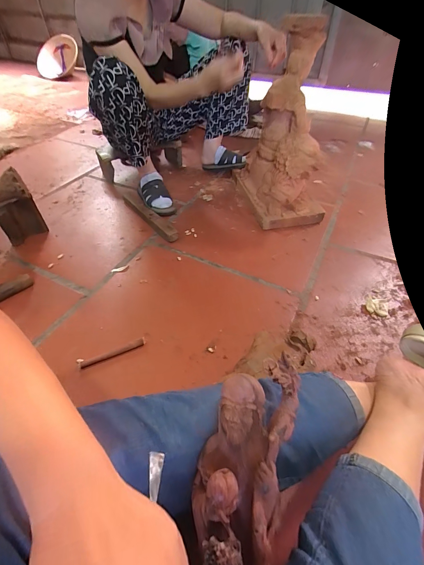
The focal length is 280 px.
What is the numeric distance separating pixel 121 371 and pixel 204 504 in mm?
377

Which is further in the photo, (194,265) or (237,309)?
(194,265)

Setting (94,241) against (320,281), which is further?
(94,241)

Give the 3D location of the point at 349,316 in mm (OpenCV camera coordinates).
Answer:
(344, 85, 693)

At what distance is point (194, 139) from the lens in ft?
4.733

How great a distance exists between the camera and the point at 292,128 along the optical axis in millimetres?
809

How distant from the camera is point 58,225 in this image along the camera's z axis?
37.61 inches

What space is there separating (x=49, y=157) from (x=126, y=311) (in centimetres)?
101.5

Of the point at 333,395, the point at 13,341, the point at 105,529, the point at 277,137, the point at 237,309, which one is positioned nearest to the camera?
the point at 105,529

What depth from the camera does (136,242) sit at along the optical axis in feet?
2.942

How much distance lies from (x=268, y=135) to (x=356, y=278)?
516mm

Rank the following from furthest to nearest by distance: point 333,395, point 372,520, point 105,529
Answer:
1. point 333,395
2. point 372,520
3. point 105,529

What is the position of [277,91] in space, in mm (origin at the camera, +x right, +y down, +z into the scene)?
(186, -540, 784)

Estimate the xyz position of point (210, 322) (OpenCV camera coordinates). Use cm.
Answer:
(-0.4, 9.8, 67.7)

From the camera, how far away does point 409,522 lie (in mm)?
286

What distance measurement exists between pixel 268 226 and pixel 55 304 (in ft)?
2.218

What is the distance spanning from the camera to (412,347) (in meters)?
0.471

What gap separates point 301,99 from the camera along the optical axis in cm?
75.8

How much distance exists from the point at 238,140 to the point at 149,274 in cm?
101.3

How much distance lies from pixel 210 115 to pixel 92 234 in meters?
0.650

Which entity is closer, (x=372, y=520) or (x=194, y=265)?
(x=372, y=520)

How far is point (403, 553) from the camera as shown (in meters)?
0.264

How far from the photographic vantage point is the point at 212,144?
45.34 inches
